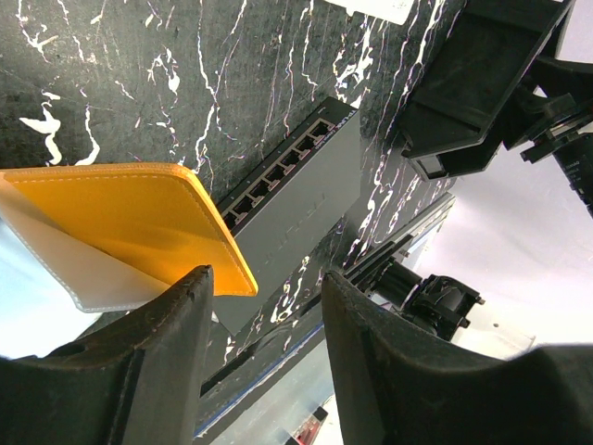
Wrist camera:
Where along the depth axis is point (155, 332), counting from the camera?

Around 82 mm.

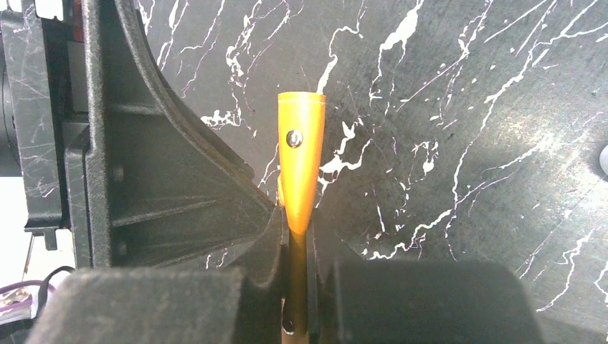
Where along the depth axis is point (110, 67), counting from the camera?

Around 91 mm.

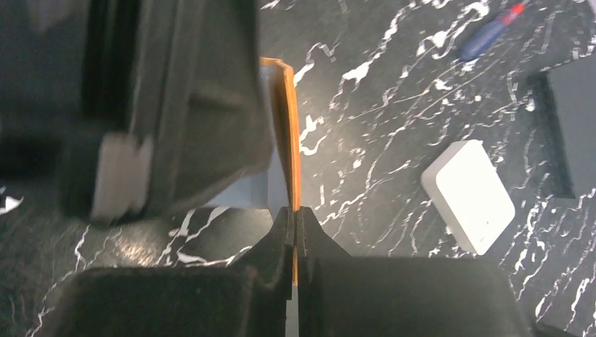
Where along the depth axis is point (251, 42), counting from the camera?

Around 89 mm.

